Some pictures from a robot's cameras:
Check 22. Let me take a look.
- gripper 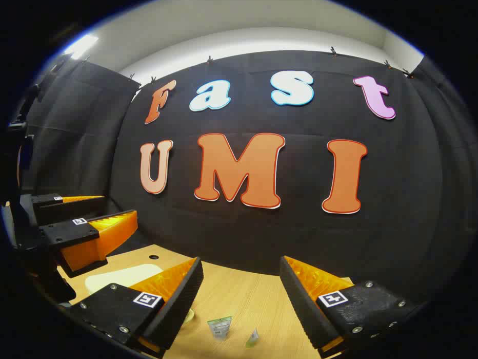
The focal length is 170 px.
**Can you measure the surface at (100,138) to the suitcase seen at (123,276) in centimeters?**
85.2

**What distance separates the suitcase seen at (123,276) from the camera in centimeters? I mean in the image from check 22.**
39.1

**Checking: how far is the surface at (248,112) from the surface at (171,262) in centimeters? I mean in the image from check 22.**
83.4

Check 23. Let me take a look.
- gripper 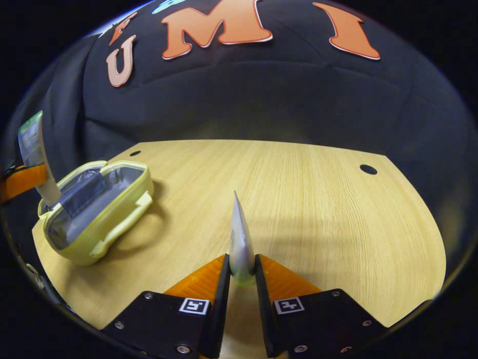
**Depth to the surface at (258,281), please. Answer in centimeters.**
9.6

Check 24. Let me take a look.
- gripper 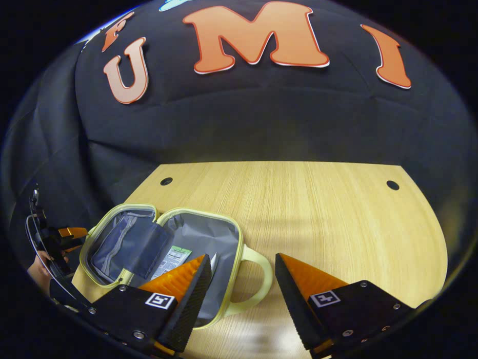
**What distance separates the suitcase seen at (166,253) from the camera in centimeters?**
30.3

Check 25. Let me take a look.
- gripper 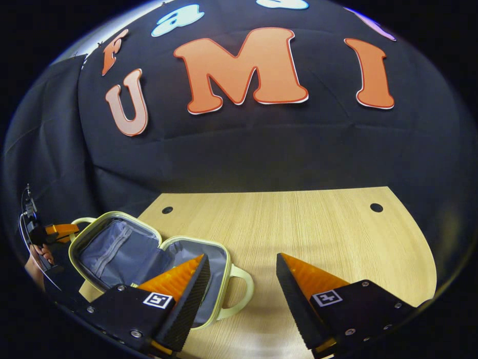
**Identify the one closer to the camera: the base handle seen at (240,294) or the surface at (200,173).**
base handle seen at (240,294)

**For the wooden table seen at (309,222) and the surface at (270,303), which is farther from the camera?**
wooden table seen at (309,222)

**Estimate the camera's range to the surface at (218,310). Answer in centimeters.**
22.3

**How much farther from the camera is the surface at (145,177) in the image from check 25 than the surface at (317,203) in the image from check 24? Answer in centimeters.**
28.9

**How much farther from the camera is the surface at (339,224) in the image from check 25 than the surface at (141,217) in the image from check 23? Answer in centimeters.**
16.0

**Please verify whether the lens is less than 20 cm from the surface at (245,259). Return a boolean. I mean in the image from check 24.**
false

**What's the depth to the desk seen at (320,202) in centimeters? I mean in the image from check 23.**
28.9

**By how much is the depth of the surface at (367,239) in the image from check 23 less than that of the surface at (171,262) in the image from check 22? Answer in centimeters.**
49.1

